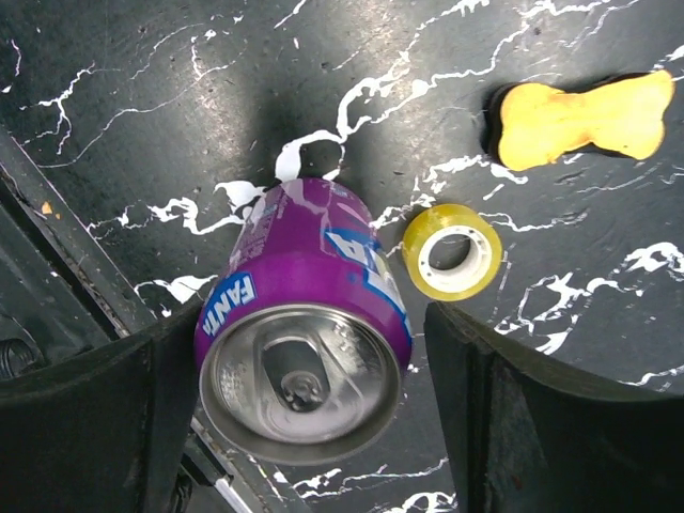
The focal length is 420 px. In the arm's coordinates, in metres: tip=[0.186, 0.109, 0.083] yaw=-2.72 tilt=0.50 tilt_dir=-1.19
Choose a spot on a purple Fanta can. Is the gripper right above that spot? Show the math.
Purple Fanta can: pixel (305, 362)
Going straight down, the gripper lands at: (319, 307)
Offset right in the picture ~ -0.004 m
Offset up in the picture ~ 0.007 m (measured parallel to the ground, though from here the point appears below the landing spot)
Picture right, in the arm's axes = (cos(yaw), sin(yaw)) = (cos(-2.72), sin(-2.72)) = (-0.912, -0.409)
Picture up, in the arm's axes = (-sin(yaw), cos(yaw)) = (0.409, -0.912)
Move = offset right * picture right + offset up * picture up = -0.004 * (-0.912, -0.409) + 0.007 * (0.409, -0.912) = (0.007, -0.005) m
Target = tip + move = (0.186, 0.109) + (0.007, -0.005) = (0.193, 0.104) m
Distance to move = sqrt(0.007**2 + (-0.005)**2) = 0.009 m
Lined up (within 0.02 m)? 0.009 < 0.02, so yes
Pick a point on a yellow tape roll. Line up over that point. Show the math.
Yellow tape roll: pixel (452, 251)
Going straight down, the gripper lands at: (319, 307)
Offset right in the picture ~ 0.069 m
Offset up in the picture ~ -0.006 m (measured parallel to the ground, though from here the point appears above the landing spot)
Picture right, in the arm's axes = (cos(yaw), sin(yaw)) = (cos(-2.72), sin(-2.72)) = (-0.912, -0.409)
Picture up, in the arm's axes = (-sin(yaw), cos(yaw)) = (0.409, -0.912)
Move = offset right * picture right + offset up * picture up = 0.069 * (-0.912, -0.409) + (-0.006) * (0.409, -0.912) = (-0.065, -0.023) m
Target = tip + move = (0.186, 0.109) + (-0.065, -0.023) = (0.121, 0.086) m
Distance to move = sqrt((-0.065)**2 + (-0.023)**2) = 0.069 m
Lined up before the move (within 0.02 m)? 0.069 >= 0.02, so no
